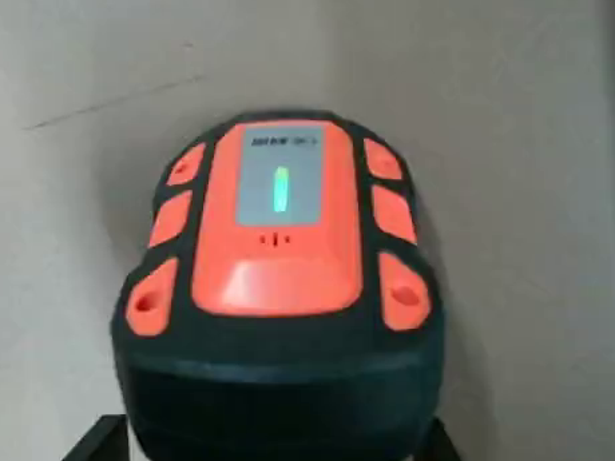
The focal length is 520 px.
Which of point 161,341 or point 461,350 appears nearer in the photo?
point 161,341

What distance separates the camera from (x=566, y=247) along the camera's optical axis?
0.181 meters

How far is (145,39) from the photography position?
0.544ft

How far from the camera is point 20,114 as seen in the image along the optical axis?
17.0cm

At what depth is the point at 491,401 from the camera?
7.62 inches

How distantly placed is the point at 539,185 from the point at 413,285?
0.316 ft

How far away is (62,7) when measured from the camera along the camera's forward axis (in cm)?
16.4

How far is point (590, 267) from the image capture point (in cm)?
18.2

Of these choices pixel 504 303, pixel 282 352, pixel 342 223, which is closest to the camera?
pixel 282 352

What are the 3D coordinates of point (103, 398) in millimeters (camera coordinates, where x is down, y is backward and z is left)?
(64, -193, 78)

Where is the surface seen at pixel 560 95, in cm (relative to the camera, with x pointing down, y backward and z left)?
(-4.3, -17.0, -8.1)

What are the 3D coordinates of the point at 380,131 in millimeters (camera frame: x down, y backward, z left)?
(-32, -172, -24)

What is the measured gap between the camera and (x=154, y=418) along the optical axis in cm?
9.2

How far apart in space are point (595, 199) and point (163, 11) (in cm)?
15.4

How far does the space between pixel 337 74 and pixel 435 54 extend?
3.1 centimetres

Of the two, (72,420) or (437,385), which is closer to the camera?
(437,385)

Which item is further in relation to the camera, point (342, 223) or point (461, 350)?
point (461, 350)

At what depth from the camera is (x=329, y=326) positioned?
9.3 centimetres

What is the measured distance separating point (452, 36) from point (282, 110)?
0.058 m

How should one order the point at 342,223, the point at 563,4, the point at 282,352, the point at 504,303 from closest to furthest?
1. the point at 282,352
2. the point at 342,223
3. the point at 563,4
4. the point at 504,303

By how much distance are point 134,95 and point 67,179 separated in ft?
0.121

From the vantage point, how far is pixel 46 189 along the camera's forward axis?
0.175 metres
